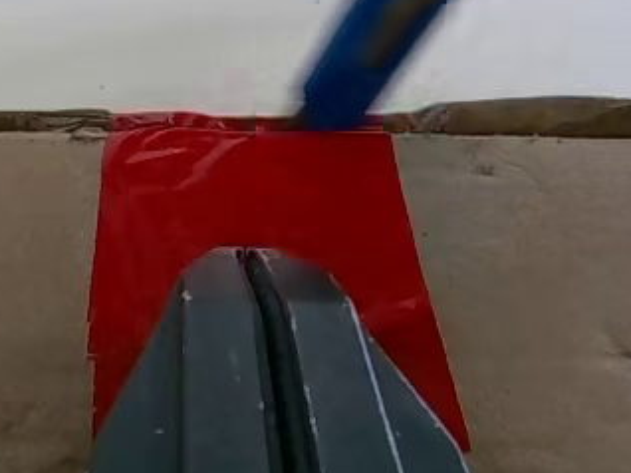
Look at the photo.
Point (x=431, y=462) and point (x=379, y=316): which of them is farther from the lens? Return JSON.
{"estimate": "point (x=379, y=316)"}
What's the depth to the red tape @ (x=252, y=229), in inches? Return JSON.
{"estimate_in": 4.3}
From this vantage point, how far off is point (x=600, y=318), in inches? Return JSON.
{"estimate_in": 4.5}
